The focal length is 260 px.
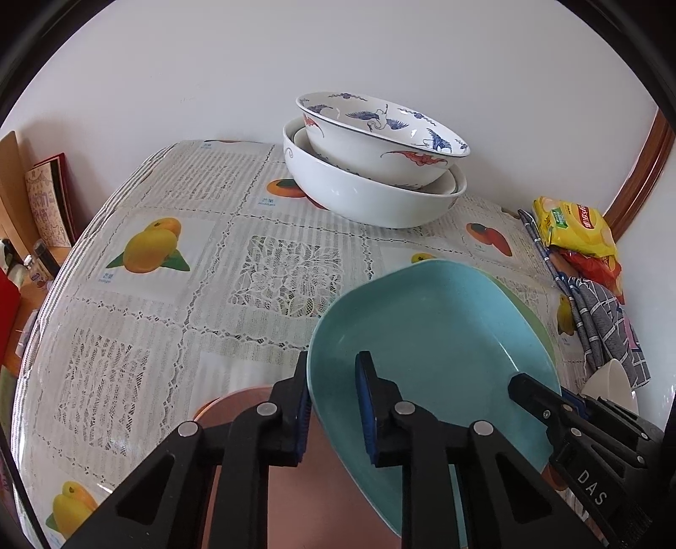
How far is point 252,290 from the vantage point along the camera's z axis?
0.18 m

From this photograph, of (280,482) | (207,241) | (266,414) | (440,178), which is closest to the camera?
(266,414)

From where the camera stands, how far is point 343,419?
0.10m

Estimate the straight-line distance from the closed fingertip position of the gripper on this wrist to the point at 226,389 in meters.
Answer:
0.07

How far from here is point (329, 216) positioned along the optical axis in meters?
0.25

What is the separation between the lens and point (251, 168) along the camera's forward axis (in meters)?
0.28

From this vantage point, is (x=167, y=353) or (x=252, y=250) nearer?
(x=167, y=353)

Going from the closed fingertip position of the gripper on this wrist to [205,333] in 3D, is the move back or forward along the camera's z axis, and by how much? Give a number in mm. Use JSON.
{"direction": "forward", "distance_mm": 26}

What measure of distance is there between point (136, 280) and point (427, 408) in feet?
0.74

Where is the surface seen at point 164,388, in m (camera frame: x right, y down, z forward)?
(-0.105, 0.059, 0.129)

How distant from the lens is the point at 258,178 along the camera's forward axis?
0.877ft

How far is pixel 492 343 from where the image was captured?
0.481 feet

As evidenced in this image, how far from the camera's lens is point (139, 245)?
0.18m

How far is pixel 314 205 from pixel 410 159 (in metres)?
0.11

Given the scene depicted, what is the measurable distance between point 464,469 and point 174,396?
0.506 ft

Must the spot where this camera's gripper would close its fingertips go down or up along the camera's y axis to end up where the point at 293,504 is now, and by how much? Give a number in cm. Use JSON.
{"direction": "down", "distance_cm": 7.9}

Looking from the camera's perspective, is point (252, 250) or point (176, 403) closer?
point (176, 403)

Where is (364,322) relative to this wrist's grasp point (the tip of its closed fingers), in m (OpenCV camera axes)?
(0.016, -0.020, 0.004)

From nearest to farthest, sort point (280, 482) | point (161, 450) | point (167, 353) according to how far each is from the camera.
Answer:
point (161, 450)
point (280, 482)
point (167, 353)

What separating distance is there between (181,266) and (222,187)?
115 mm

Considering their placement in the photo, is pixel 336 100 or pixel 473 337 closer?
pixel 473 337

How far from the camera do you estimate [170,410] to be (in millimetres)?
123

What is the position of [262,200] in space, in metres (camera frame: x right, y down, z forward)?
(-0.072, -0.095, 0.245)

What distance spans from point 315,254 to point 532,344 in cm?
18.0

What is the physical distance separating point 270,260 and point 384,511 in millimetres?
186

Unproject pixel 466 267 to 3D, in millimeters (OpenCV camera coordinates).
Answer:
(86, -17, 153)

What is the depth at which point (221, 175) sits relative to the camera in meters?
0.26
